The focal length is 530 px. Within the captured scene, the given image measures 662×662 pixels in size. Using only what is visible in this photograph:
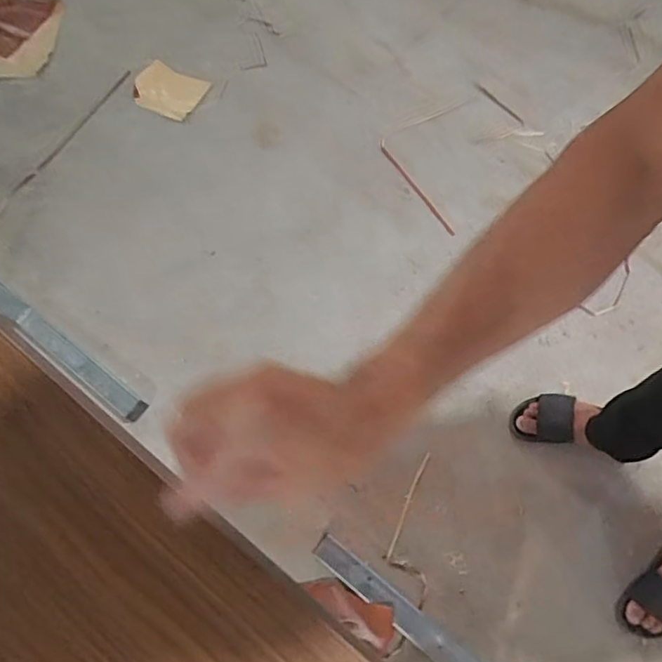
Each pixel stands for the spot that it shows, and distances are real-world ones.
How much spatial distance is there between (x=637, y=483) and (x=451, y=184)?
2.794ft

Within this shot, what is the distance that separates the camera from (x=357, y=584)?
41.70 inches

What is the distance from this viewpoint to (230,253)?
1369mm

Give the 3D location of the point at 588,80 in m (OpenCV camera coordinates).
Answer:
(0.824, -0.802, 1.701)

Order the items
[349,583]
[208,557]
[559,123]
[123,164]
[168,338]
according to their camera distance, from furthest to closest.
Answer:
1. [559,123]
2. [123,164]
3. [168,338]
4. [349,583]
5. [208,557]

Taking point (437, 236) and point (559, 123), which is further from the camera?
point (559, 123)

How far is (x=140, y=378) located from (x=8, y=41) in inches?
40.95

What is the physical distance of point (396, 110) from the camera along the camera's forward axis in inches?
59.00

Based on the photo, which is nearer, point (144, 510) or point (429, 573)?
point (144, 510)

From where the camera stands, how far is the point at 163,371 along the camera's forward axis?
50.46 inches

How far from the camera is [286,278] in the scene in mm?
1390

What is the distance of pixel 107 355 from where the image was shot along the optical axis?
1264mm

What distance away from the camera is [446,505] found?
1130 mm

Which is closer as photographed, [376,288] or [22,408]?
[22,408]

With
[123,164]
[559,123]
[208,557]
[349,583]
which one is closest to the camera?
[208,557]

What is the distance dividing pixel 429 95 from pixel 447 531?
1.226m

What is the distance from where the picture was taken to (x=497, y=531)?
1115mm

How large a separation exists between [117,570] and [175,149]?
135.8 cm

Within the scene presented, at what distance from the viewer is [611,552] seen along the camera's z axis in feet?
3.541

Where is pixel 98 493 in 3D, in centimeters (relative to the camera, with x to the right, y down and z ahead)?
(-15.2, 10.6, 35.0)

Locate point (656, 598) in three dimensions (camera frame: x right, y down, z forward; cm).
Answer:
(61.8, 50.7, 100.4)

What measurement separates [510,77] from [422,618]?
1.522m

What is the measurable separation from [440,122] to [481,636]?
1.281 meters
